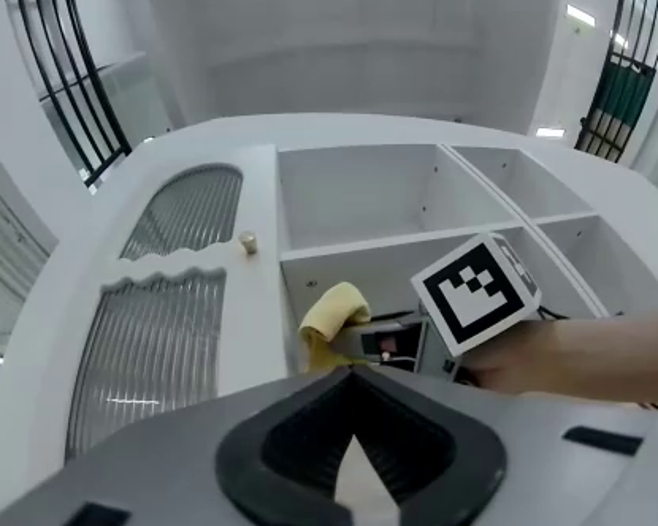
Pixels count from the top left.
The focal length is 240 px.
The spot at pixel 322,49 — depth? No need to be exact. 256 cm.
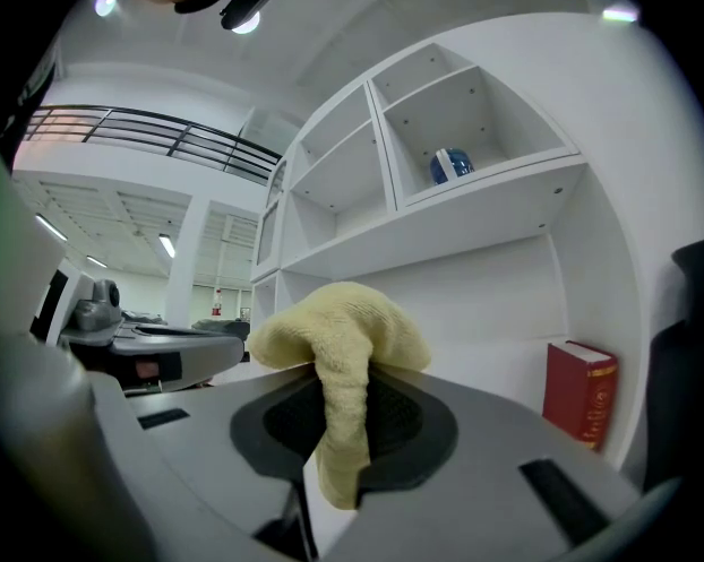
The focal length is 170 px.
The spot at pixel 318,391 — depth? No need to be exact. 8 cm.
